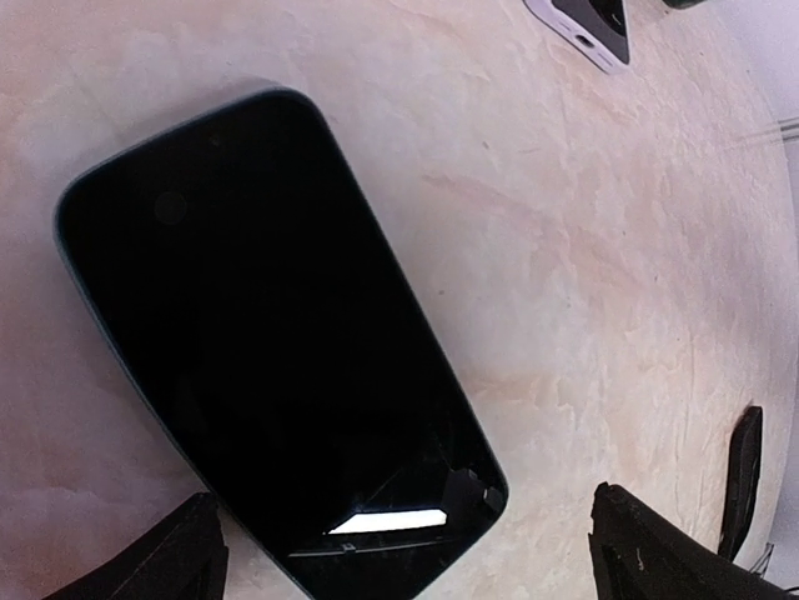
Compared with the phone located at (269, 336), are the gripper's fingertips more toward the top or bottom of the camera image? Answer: Bottom.
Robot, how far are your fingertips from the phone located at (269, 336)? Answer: Approximately 5.3cm.
